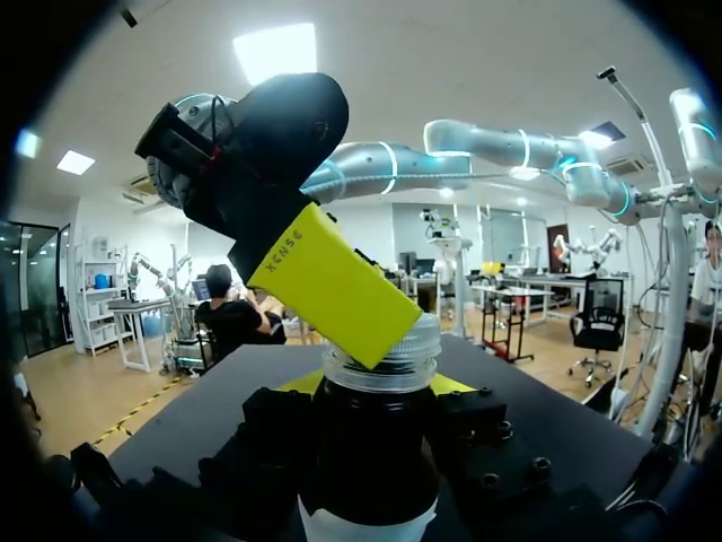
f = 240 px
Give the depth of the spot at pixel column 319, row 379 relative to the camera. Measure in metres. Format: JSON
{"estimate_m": 0.10}
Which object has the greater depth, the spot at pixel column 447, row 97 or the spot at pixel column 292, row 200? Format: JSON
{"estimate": "spot at pixel column 447, row 97"}
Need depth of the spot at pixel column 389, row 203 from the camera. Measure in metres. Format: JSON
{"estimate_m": 4.65}
